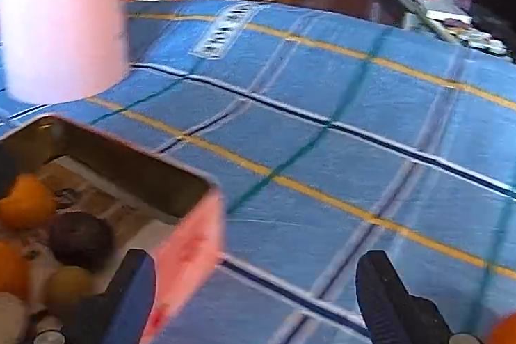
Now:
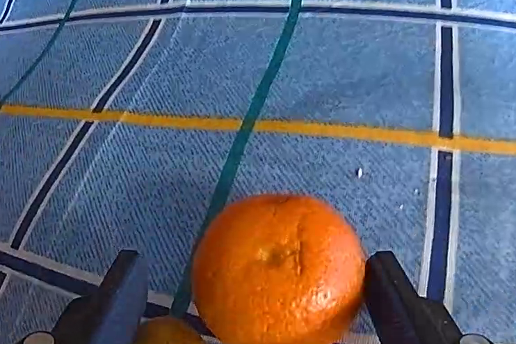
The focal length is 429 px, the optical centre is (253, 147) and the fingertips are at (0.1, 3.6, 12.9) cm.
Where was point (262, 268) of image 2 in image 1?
out of view
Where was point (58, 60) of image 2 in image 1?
[330, 158]
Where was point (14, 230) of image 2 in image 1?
[316, 285]
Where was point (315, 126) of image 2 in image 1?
out of view
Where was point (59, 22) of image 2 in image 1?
[323, 124]
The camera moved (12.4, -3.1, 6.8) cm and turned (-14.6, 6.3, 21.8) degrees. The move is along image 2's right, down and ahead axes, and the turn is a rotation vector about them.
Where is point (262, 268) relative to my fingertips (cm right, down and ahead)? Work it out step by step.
In image 1: out of view, so can't triangulate
Depth by eye ≈ 9.7 cm
Right of the camera = (x − centre x) × depth ÷ focal length = (262 − 253) × 9.7 ÷ 429 = 0.2 cm
Down from the camera = (y − centre y) × depth ÷ focal length = (268 − 147) × 9.7 ÷ 429 = 2.7 cm
Offset = (right, down, depth) − fingertips = (0.2, 2.7, 9.7) − (0.1, 3.6, 12.9) = (0.1, -0.9, -3.2) cm
Between the fingers? maybe
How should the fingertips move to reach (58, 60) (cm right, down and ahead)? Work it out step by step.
In image 1: (330, 158)
Lens distortion: too large to triangulate
Depth by eye ≈ 23.7 cm
Right of the camera ≈ -11.8 cm
Down from the camera ≈ -5.3 cm
Offset = (right, down, depth) − fingertips = (-11.8, -5.3, 23.7) − (0.1, 3.6, 12.9) = (-11.9, -8.9, 10.8) cm
Between the fingers? no
